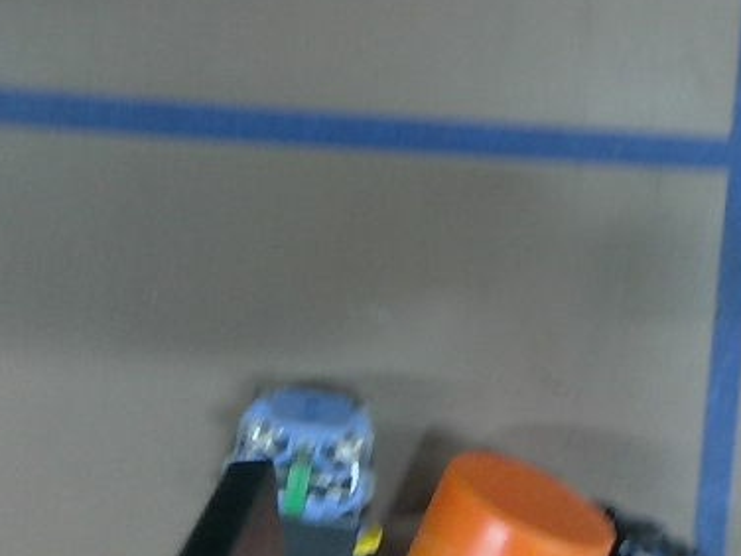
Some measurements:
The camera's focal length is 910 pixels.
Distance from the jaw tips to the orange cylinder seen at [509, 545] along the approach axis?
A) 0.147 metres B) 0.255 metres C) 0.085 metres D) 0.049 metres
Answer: D
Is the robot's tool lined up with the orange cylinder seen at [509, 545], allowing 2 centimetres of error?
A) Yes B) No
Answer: B
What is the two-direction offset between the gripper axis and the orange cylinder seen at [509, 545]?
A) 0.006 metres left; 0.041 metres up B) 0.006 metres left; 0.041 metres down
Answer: B
